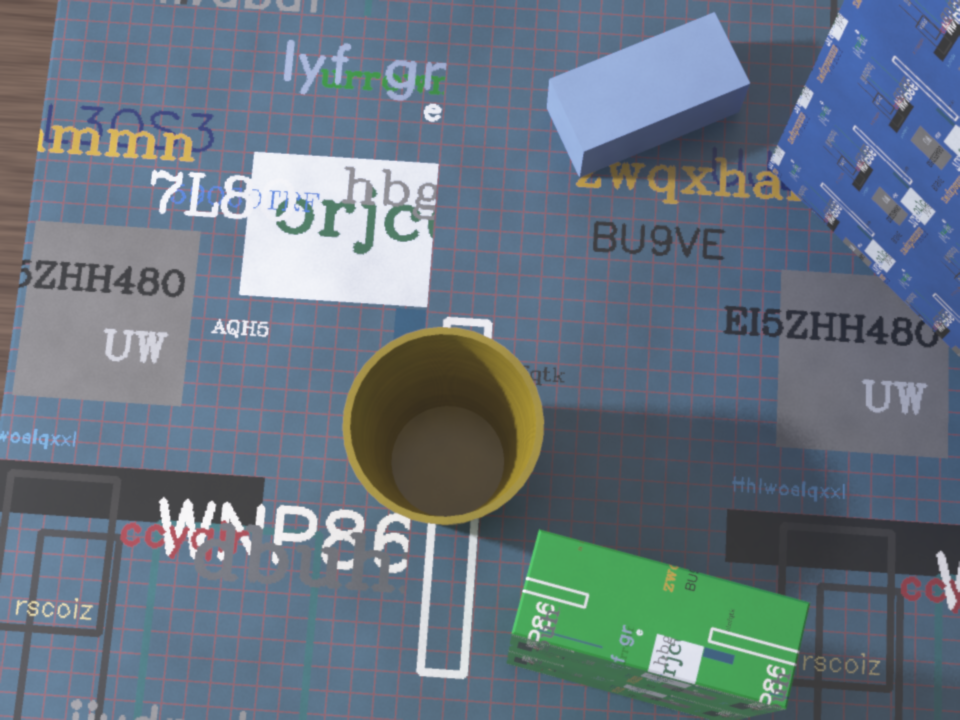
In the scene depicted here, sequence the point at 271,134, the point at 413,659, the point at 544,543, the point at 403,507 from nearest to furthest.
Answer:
the point at 544,543 → the point at 403,507 → the point at 413,659 → the point at 271,134

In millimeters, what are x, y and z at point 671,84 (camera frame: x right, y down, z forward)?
(86, -123, 768)

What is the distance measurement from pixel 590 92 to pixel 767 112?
9.2cm

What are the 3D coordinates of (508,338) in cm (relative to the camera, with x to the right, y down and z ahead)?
(1.3, -1.0, 77.6)

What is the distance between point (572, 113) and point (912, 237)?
0.16 meters

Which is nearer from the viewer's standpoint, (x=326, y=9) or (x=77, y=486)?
(x=77, y=486)

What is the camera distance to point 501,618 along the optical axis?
2.450 feet

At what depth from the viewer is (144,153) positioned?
2.616 ft

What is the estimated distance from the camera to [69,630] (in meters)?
0.75

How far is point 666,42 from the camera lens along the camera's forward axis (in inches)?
30.41

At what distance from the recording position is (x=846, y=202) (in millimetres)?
751

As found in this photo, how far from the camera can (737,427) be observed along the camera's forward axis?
766mm

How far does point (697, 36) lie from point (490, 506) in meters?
0.25

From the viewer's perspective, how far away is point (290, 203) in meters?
0.79

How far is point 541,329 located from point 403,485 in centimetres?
9.5

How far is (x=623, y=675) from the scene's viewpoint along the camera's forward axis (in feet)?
2.06

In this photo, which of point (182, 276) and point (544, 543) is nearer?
point (544, 543)

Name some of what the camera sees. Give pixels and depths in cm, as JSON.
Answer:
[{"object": "block", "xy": [647, 94], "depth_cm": 76.7}, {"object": "cup", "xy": [443, 425], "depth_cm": 76.3}]
